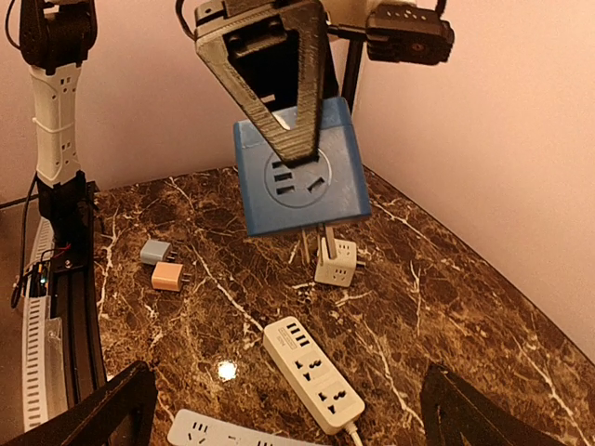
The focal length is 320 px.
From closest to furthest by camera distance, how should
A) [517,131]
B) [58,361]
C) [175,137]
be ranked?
[58,361]
[517,131]
[175,137]

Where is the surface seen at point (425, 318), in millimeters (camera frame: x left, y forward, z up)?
(-216, 459, -149)

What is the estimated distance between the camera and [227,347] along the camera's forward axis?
0.394 m

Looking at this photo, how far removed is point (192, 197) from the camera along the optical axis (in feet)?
2.195

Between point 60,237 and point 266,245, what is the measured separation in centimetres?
38.4

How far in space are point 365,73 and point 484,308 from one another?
68.5 centimetres

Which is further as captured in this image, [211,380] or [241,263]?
[241,263]

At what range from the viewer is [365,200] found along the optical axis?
0.450ft

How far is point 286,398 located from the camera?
0.344 meters

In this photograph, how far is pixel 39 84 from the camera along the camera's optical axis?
29.8 cm

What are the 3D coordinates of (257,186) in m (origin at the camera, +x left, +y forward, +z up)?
(0.015, 0.148, 0.018)

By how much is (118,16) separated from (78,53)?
30.2 cm

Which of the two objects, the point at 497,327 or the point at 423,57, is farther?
the point at 497,327

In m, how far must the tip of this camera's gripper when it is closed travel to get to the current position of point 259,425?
0.282

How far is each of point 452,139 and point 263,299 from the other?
534mm

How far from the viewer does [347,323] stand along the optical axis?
44.4cm

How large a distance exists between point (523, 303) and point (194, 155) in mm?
824

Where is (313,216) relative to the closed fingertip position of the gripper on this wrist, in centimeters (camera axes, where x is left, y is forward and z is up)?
(-1.1, 4.8, 5.5)

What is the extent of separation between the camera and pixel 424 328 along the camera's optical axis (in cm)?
44.2

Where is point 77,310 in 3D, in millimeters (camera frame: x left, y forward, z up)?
(318, 395, -131)

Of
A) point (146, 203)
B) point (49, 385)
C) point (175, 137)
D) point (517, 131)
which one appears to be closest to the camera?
point (49, 385)

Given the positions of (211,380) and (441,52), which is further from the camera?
(211,380)

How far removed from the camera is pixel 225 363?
0.373m

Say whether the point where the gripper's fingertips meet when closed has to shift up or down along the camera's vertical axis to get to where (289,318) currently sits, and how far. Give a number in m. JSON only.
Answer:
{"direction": "down", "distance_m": 0.072}

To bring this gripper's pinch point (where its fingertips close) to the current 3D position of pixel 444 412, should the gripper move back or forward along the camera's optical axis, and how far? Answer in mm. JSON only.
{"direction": "back", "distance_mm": 18}

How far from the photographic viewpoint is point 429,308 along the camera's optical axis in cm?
47.5

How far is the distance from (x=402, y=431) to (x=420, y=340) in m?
0.149
